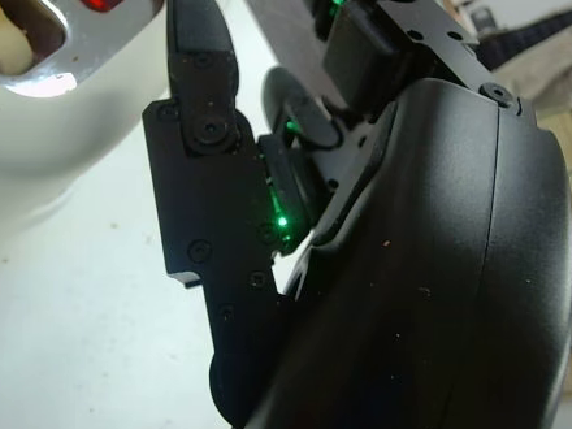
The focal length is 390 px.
**Say the depth of the point at 34,118.**
about 10.0 cm

**Say the depth of the point at 182,78.**
about 8.4 cm

**Say the depth of the point at 332,423.**
about 5.6 cm

**Say the depth of the point at 27,284.**
about 23.0 cm

**Say the depth of the point at 428,113.**
about 7.0 cm

**Say the depth of the point at 246,341.**
about 7.1 cm

**what is distance of the point at 51,362 to the camera**
about 23.1 cm

